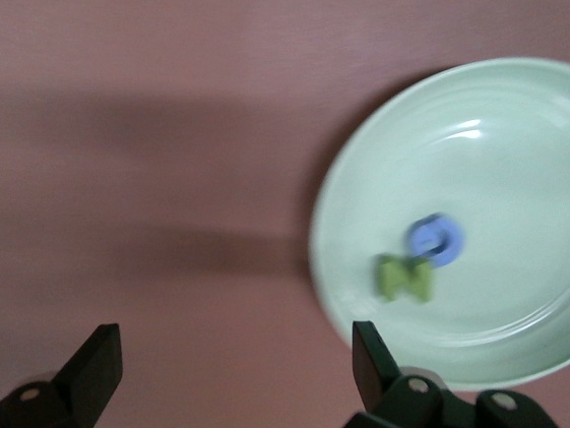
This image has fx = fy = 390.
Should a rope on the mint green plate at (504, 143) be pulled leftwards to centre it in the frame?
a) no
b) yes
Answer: b
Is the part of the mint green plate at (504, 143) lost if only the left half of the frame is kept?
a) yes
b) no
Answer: a
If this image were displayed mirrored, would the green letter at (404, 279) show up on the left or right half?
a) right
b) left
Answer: b
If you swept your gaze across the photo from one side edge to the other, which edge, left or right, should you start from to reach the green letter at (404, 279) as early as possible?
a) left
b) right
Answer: b
